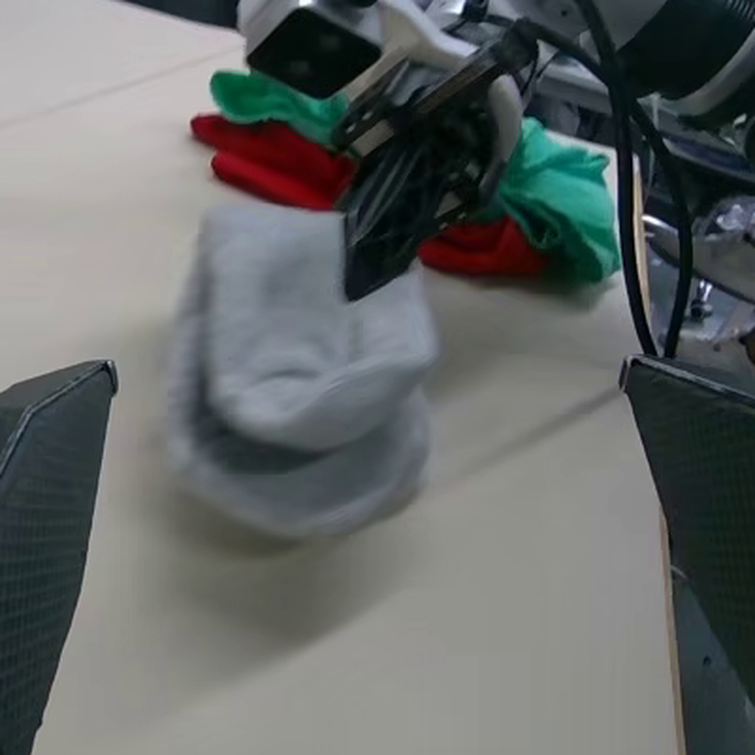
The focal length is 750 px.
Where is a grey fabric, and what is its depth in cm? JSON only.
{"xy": [298, 428], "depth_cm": 18.9}
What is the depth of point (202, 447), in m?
0.20
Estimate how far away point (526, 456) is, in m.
0.27
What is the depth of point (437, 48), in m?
0.25
